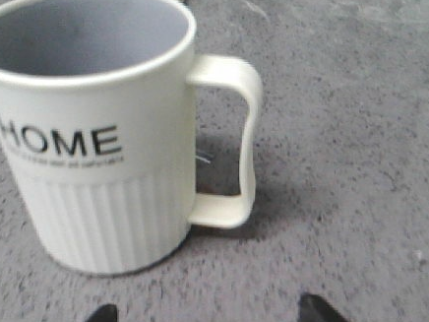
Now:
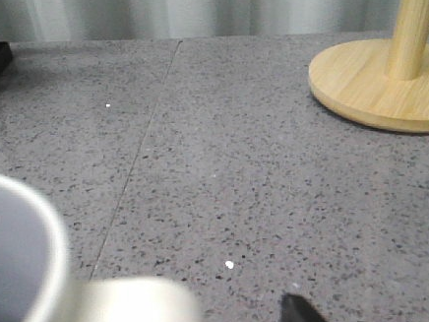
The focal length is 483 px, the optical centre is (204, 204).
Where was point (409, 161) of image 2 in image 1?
hidden
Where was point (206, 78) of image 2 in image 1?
out of view
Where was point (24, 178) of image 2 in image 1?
out of view
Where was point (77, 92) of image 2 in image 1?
out of view
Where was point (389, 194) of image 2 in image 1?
hidden
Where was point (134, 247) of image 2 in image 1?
out of view
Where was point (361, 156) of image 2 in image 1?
hidden
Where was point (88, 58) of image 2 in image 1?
out of view
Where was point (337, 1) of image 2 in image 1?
out of view
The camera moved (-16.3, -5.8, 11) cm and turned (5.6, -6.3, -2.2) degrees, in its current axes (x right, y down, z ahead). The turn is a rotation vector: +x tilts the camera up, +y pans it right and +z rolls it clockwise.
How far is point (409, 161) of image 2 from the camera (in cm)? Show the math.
Same point in image 1: hidden, so can't triangulate
Depth by eye: about 28.2 cm
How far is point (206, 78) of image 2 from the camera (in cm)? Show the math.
Same point in image 1: out of view, so can't triangulate
Depth by eye: about 39.4 cm
